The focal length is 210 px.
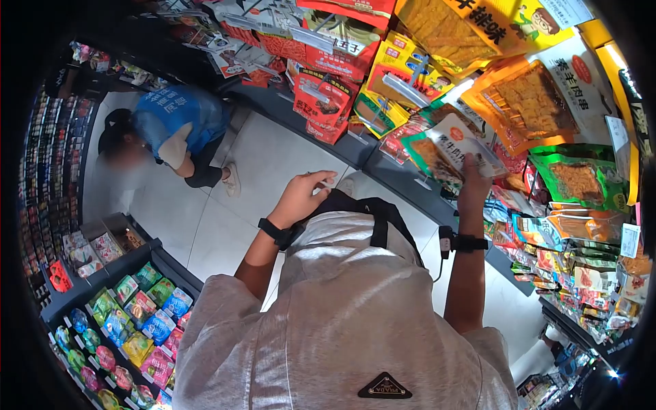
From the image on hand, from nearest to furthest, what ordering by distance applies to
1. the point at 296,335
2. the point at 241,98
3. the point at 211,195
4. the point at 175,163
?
the point at 296,335 < the point at 175,163 < the point at 241,98 < the point at 211,195

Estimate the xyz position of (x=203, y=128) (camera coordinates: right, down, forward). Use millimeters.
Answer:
(-673, -402, 843)

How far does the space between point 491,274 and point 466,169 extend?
188.6 cm

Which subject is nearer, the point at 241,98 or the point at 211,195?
the point at 241,98

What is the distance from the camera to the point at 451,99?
0.374 m

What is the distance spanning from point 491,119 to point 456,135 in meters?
0.081

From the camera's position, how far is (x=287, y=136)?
53.45 inches

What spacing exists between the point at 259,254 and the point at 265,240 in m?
0.029

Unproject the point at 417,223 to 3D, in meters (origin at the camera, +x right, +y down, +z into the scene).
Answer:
(0.711, 0.137, 1.791)

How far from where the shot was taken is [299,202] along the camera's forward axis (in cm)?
40.0

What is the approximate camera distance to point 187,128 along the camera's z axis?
2.363 ft

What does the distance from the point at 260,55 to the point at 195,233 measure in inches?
56.77

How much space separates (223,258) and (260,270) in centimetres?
133.1

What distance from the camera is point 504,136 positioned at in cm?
27.8

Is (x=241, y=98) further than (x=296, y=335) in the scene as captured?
Yes

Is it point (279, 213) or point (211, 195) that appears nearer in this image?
point (279, 213)

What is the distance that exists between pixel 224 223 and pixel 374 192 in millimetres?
1132

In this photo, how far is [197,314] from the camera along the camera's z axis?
0.741 feet

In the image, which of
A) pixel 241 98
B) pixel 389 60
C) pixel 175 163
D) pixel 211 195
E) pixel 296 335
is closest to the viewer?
pixel 296 335

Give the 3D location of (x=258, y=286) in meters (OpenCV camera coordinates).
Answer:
(-0.151, 0.150, 0.361)

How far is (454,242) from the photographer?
1.287 ft

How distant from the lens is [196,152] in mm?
890

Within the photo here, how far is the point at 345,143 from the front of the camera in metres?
1.129
